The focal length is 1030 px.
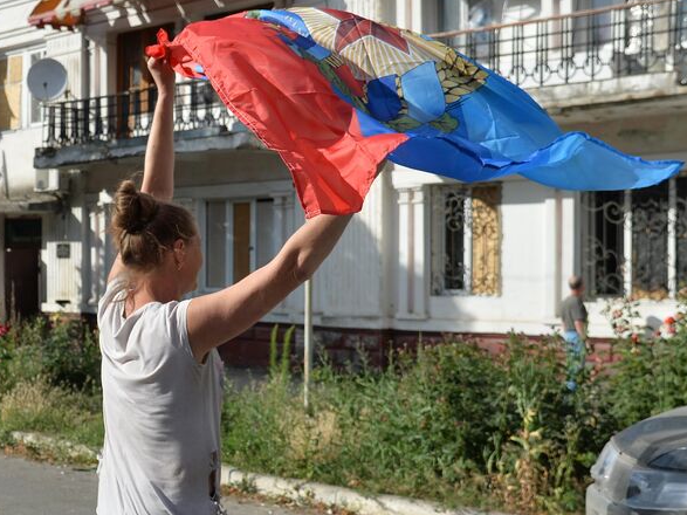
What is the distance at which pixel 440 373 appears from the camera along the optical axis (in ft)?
26.1

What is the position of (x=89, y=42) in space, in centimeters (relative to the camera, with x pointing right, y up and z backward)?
(-550, 465, -2253)

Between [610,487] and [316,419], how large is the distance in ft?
17.2

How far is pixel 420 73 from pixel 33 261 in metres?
22.0

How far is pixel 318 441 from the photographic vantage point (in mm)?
8592

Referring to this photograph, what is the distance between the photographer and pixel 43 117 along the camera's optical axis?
23193 millimetres

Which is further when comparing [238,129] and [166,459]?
[238,129]

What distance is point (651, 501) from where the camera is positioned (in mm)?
3632

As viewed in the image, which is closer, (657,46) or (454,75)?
(454,75)

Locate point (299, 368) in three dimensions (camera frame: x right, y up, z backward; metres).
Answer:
(-0.51, -1.27, -11.88)

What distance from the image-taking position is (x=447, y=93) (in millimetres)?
4094

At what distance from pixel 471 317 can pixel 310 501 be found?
9.09 metres

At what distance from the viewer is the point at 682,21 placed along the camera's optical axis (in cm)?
1465

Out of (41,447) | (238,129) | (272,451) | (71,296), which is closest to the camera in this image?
(272,451)

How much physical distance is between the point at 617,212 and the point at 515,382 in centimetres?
823

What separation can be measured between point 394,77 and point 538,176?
30.2 inches

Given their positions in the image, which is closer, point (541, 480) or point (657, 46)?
point (541, 480)

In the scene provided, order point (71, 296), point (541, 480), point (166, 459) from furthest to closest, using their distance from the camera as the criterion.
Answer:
point (71, 296) > point (541, 480) > point (166, 459)

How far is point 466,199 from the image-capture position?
1695 centimetres

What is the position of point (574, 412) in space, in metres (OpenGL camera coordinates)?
(1.70, -1.15, -7.58)

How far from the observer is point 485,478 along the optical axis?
754 centimetres

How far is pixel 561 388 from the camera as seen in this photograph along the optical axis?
24.9ft

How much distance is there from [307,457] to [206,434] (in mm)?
5793
